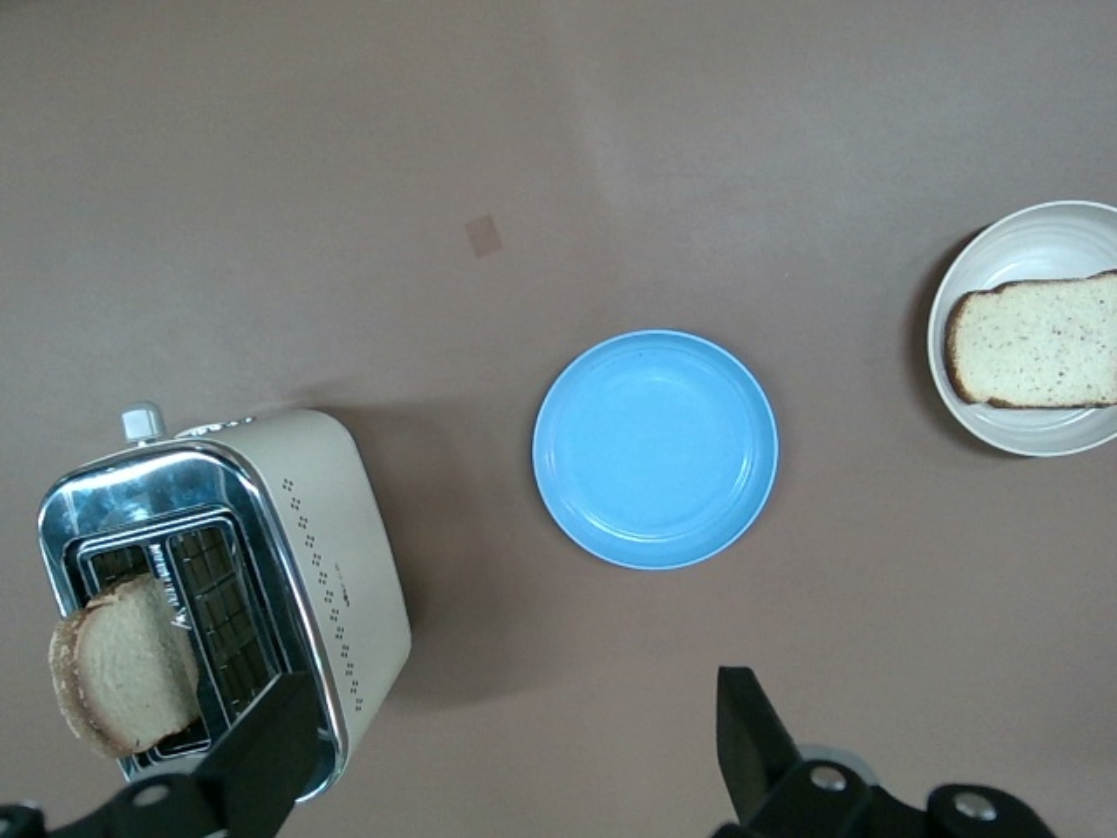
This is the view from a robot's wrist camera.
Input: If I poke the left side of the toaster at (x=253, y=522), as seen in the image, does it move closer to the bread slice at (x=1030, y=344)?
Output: Yes.
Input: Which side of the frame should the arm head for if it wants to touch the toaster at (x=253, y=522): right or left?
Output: Left.
